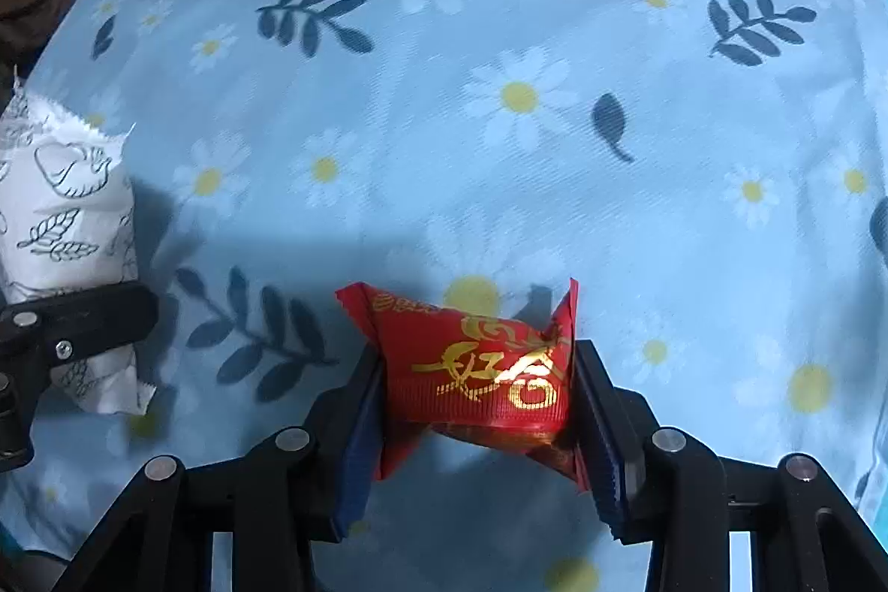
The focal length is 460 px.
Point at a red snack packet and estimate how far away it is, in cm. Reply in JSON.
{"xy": [480, 370], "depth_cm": 9.0}
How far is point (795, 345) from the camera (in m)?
0.12
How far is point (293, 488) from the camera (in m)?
0.07
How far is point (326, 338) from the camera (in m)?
0.13
